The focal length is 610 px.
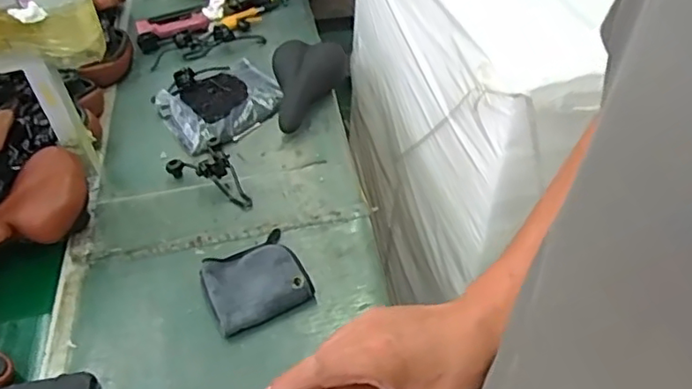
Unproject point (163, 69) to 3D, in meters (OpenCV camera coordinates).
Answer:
(-0.452, -0.308, 1.497)

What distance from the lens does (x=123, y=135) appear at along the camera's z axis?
4.337ft

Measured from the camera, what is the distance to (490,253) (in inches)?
40.84

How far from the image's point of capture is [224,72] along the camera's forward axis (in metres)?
1.42

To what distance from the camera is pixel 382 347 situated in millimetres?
425

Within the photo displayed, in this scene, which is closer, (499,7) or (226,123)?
(499,7)

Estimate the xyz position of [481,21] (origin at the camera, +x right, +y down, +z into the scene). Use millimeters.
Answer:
(223, -285, 1017)

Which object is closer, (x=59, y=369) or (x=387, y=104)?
(x=59, y=369)

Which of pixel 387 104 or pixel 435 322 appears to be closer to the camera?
pixel 435 322

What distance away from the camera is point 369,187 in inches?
57.70

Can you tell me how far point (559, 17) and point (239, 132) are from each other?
0.64 metres

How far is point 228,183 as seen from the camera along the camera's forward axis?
3.772ft

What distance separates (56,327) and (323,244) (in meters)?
0.45

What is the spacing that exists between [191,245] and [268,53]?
63.2cm

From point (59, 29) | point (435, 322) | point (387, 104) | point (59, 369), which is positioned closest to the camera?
point (435, 322)

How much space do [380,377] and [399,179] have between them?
93.0cm

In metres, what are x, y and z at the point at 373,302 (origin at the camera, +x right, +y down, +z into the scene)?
(0.042, 0.166, 0.938)

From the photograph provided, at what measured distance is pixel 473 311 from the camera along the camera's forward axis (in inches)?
17.44

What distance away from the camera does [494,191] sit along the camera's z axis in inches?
37.75

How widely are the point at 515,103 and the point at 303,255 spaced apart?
417 mm

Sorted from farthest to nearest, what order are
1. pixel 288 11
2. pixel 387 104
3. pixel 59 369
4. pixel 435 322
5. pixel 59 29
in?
pixel 288 11 → pixel 387 104 → pixel 59 29 → pixel 59 369 → pixel 435 322

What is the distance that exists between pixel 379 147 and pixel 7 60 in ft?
2.58

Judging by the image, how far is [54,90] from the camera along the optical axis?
1092 mm
